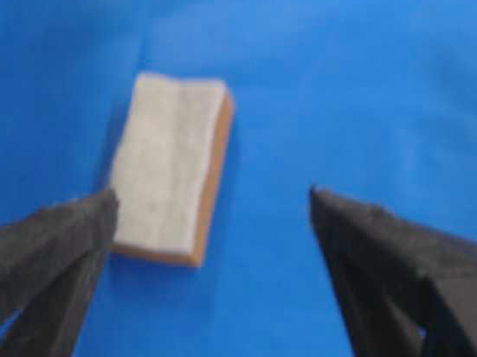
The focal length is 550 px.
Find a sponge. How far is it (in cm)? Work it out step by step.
Location: (170, 175)
Edge pixels: (148, 259), (185, 79)
Apparent span = sqrt((185 - 148)^2 + (259 - 79)^2) = 184 px
Actual span ≈ 10.3 cm
Depth = focal length * actual span / apparent span = 550 * 10.3 / 184 = 30.8 cm
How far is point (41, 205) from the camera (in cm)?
33.3
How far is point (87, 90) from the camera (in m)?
0.36
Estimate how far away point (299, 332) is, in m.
0.28
